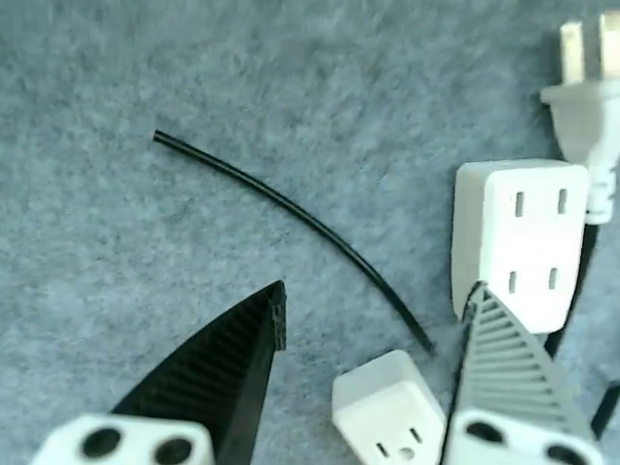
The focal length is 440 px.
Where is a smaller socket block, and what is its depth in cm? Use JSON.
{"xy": [388, 411], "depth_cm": 14.0}
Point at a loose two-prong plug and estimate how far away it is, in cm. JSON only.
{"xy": [582, 87], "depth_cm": 12.6}
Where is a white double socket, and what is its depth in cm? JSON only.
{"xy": [517, 233], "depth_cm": 12.9}
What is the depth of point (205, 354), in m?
0.101
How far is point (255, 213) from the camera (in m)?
0.143
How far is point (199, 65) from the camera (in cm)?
12.9
